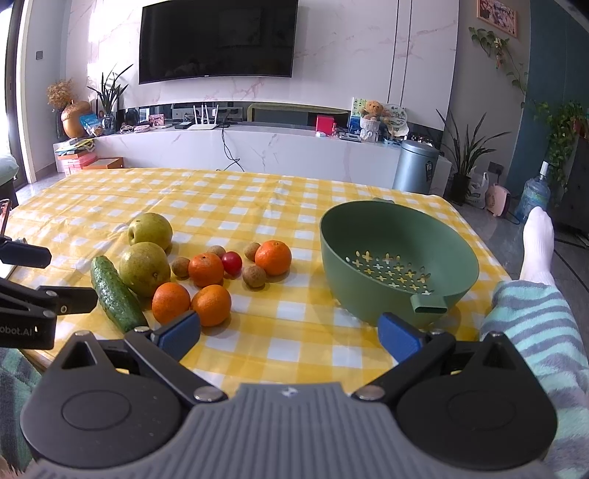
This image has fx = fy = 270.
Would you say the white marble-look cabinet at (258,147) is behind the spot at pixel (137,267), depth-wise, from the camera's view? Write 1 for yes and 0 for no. 1
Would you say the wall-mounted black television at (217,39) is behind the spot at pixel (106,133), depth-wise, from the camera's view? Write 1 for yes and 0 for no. 0
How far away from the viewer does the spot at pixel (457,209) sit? 169.8 centimeters
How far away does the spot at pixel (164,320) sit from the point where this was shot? 24.2 centimeters
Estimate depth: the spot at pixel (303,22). 142.0 centimeters
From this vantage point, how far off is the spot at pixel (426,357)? 7.1 centimeters
